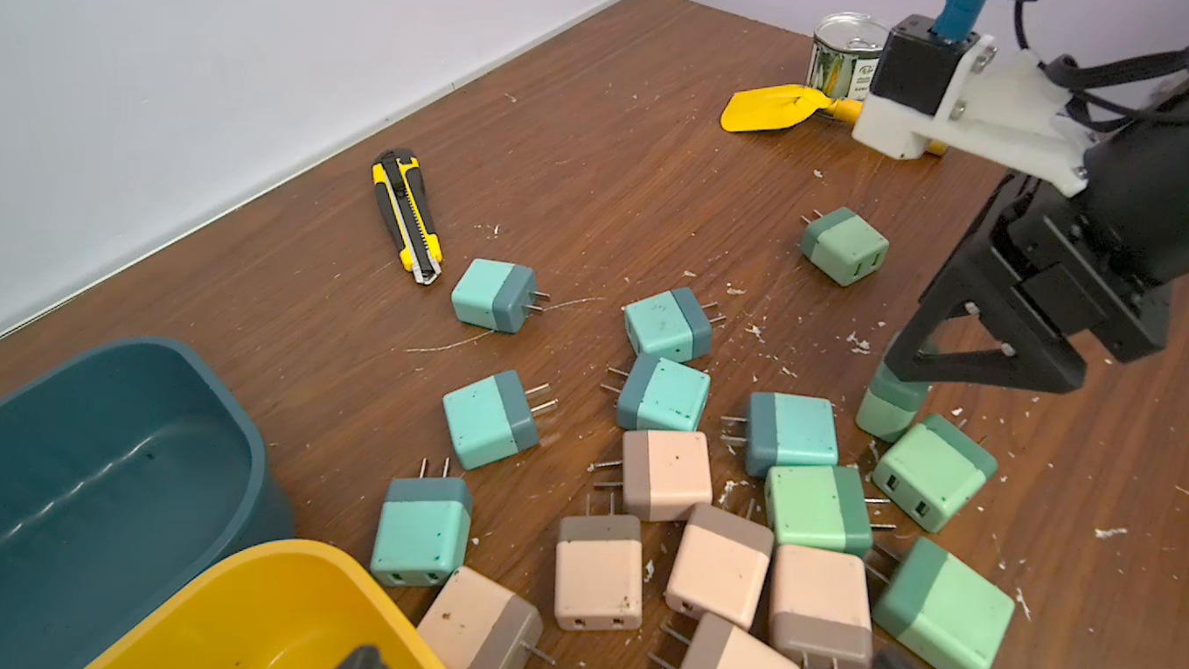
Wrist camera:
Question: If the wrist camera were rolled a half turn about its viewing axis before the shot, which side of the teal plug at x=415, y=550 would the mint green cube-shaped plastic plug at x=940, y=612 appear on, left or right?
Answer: Left

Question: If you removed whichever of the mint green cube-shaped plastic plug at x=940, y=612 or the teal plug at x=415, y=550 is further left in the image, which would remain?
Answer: The mint green cube-shaped plastic plug

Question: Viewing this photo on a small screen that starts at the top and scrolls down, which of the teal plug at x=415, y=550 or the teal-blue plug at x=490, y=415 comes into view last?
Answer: The teal plug

